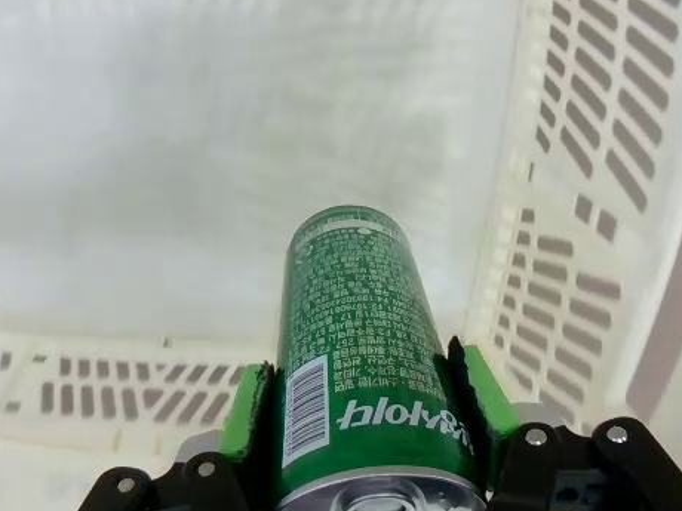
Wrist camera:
What's the depth of point 3,368 in this frame, in mm?
255 millimeters
What's the depth of the Shopping basket at pixel 604,97 in this frame, in mm?
183 millimeters
What's the depth of point 187,3 in this frame, in mm?
225 millimeters
What's the depth of the green can at pixel 356,319 in this frame, in mm?
137 millimeters
